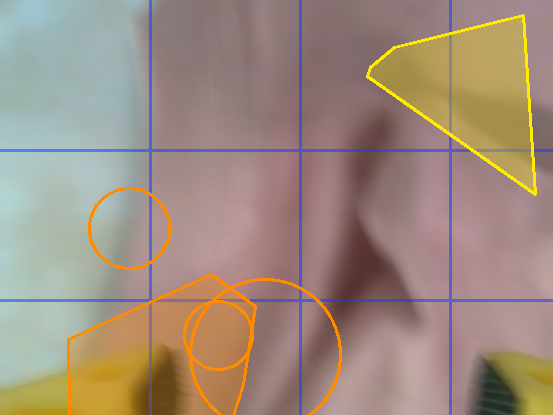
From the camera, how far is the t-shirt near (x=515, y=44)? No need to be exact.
about 15 centimetres
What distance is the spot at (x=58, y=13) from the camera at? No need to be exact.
about 14 centimetres
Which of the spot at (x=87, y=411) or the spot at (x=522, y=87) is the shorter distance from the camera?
the spot at (x=87, y=411)
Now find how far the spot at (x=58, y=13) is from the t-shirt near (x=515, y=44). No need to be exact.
about 12 centimetres
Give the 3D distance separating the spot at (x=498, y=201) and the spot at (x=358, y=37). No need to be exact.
about 6 centimetres
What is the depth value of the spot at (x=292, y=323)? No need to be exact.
about 15 centimetres
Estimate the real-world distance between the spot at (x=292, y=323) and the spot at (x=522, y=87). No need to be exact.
about 9 centimetres
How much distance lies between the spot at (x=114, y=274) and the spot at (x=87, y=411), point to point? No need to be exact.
about 8 centimetres
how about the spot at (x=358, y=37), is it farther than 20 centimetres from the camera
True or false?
false
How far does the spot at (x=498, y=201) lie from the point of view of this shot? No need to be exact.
about 15 centimetres
